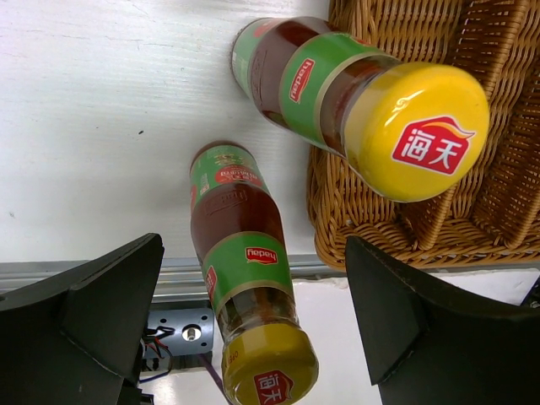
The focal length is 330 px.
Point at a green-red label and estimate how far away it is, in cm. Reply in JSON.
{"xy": [248, 261], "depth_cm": 13.9}
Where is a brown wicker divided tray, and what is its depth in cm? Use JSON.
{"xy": [484, 221], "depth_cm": 32.2}
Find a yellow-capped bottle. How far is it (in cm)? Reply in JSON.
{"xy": [407, 124], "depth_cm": 7.2}
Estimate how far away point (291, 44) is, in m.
0.126
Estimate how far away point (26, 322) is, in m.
0.068
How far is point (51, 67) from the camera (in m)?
0.214
